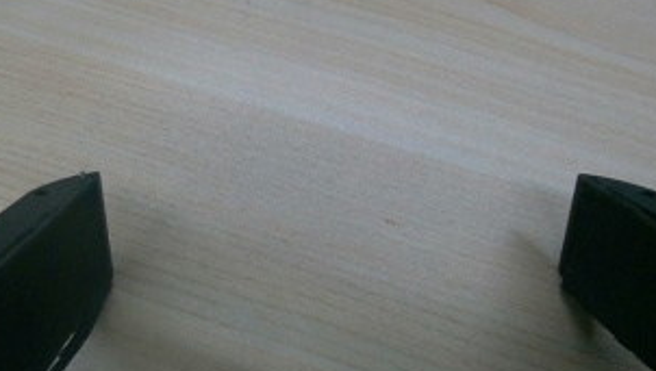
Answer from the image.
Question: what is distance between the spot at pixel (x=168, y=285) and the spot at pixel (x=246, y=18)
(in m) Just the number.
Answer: 0.074

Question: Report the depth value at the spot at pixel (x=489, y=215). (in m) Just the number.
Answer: 0.108

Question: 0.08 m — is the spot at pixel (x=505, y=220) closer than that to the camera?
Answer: No

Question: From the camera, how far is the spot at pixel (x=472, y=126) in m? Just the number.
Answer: 0.117

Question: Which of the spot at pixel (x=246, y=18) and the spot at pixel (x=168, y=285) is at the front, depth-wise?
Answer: spot at pixel (x=168, y=285)

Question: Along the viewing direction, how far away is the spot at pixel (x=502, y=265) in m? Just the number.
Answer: 0.104

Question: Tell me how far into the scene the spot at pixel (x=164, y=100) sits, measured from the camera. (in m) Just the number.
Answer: 0.113

